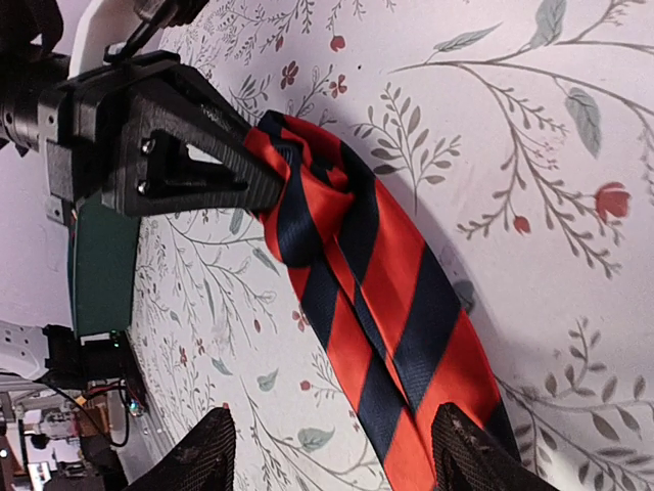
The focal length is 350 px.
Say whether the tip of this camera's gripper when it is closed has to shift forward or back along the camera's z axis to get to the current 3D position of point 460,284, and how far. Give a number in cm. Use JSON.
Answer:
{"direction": "forward", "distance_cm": 2.0}

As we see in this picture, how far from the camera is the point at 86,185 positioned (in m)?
0.125

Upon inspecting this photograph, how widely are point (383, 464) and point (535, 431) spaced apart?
2.47 inches

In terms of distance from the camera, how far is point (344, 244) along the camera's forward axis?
14.2cm

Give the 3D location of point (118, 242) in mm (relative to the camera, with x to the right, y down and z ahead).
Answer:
(-263, 0, 381)

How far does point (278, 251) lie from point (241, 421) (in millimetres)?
143

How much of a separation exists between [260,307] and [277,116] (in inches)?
4.22

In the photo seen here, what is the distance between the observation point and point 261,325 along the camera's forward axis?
0.196 metres

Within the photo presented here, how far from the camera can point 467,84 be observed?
4.38 inches

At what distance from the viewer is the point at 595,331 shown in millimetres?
80

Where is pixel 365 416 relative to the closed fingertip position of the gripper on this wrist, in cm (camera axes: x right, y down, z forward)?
(1.3, 1.8, 3.5)

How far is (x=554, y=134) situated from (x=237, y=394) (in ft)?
0.754

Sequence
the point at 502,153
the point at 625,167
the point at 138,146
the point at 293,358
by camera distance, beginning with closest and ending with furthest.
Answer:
the point at 625,167
the point at 502,153
the point at 138,146
the point at 293,358

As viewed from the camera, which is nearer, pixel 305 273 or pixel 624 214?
pixel 624 214

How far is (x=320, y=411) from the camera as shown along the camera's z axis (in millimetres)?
160

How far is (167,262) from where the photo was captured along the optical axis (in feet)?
1.042

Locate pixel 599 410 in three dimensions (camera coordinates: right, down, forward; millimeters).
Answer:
(82, 51, 75)

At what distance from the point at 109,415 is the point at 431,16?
101.1cm

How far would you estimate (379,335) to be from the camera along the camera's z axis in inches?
5.03

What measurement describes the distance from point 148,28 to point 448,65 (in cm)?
12.7

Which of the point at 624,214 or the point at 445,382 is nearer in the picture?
the point at 624,214

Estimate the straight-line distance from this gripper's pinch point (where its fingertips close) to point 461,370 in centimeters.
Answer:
4.5

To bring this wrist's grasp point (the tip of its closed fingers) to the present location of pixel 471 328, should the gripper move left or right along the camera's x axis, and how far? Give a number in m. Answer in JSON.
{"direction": "right", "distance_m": 0.046}

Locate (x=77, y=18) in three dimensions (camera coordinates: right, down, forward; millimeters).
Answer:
(-394, -350, 368)

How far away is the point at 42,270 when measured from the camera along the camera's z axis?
50.8cm

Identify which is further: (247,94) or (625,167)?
(247,94)

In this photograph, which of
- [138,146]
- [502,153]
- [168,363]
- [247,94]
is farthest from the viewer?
[168,363]
